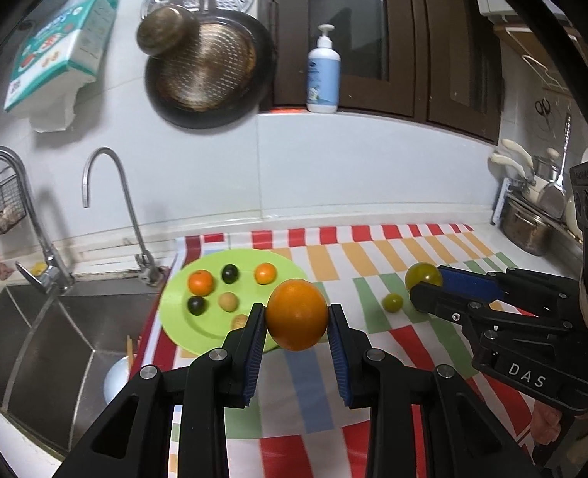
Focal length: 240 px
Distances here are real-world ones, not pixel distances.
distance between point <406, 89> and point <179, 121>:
49.9 centimeters.
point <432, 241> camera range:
48.3 centimeters.
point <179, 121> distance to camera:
33.7 centimeters.
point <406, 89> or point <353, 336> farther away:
Point <406, 89>.
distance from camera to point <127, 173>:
37.4 centimeters.
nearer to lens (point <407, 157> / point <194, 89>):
Point <194, 89>.
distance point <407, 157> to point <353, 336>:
48.7 centimeters.
